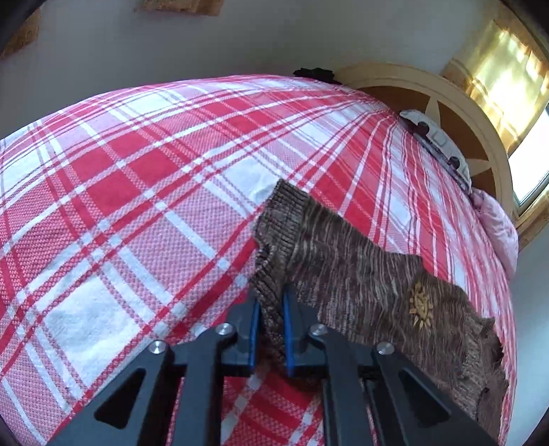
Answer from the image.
Weighing the surface at (x=208, y=326) against the surface at (x=183, y=131) for camera distance, the nearer is the surface at (x=208, y=326).
Straight-line distance, the surface at (x=208, y=326) to the surface at (x=93, y=201): 10.4cm.
The 3D distance between the surface at (x=342, y=315) and the surface at (x=172, y=283) comes to 10.2cm.
The distance from the camera to the surface at (x=342, y=315) is 12.4cm.
The distance between the camera and the surface at (x=329, y=115) comes out to 38.1cm.
